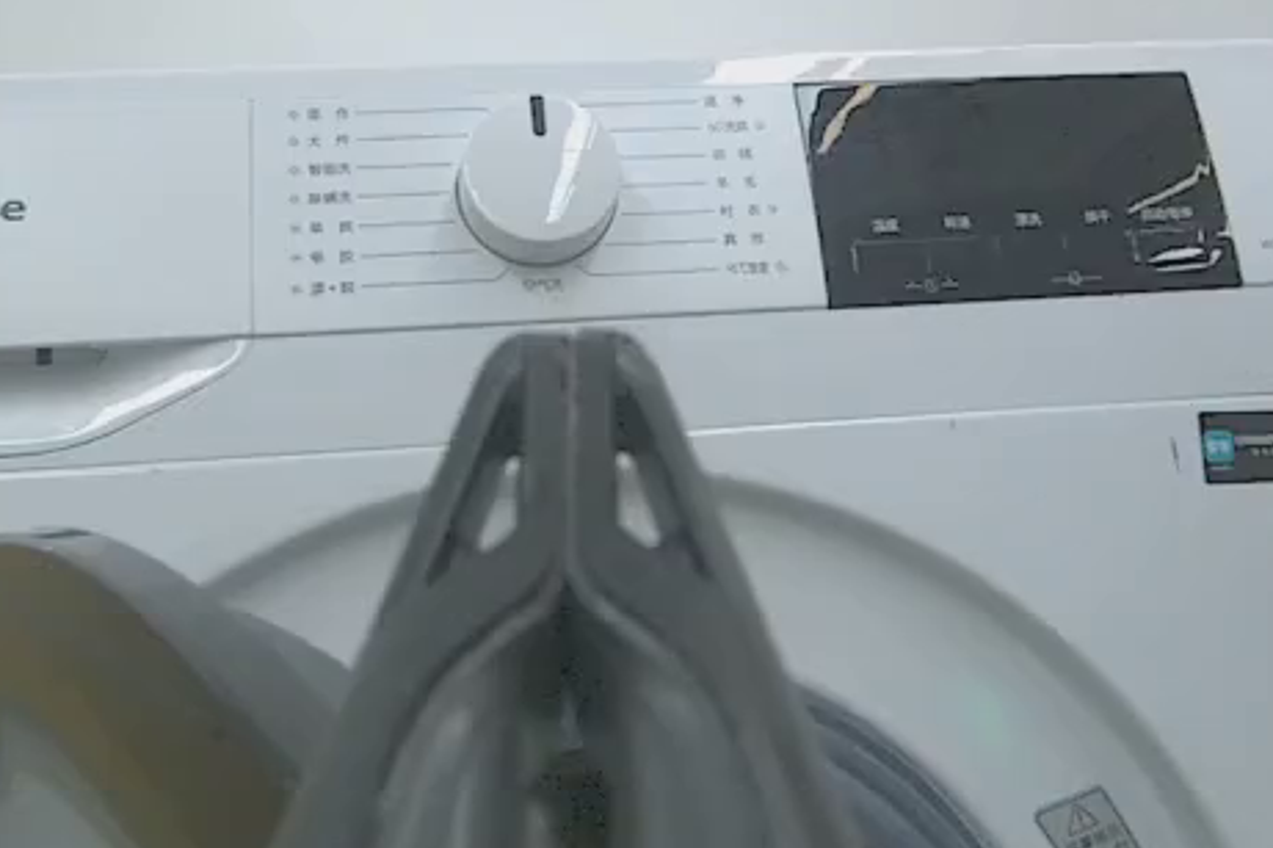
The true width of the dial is 5.7 cm.
